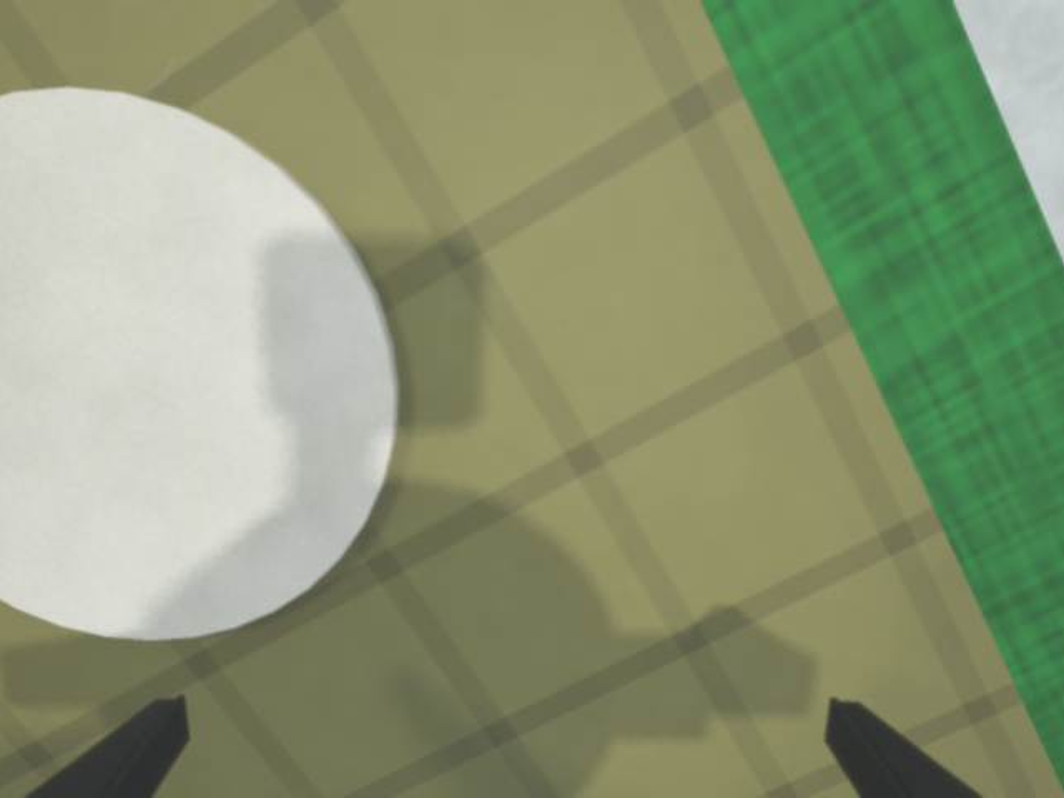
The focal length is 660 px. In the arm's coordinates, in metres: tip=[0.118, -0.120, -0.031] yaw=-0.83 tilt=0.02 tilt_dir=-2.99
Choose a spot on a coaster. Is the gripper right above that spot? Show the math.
Coaster: at (110, 363)
Where the gripper would land: (512, 586)
Error right in the picture ≈ -0.066 m
Error up in the picture ≈ 0.042 m
Picture right, in the arm's axes = (cos(yaw), sin(yaw)) = (cos(-0.83), sin(-0.83)) = (0.675, -0.738)
Picture up, in the arm's axes = (-sin(yaw), cos(yaw)) = (0.738, 0.675)
Move = error right * picture right + error up * picture up = -0.066 * (0.675, -0.738) + 0.042 * (0.738, 0.675) = (-0.014, 0.077) m
Goal = tip + move = (0.118, -0.120) + (-0.014, 0.077) = (0.104, -0.043) m
Distance to move = sqrt((-0.014)^2 + 0.077^2) = 0.078 m
Lined up (within 0.02 m)? 0.078 >= 0.02, so no
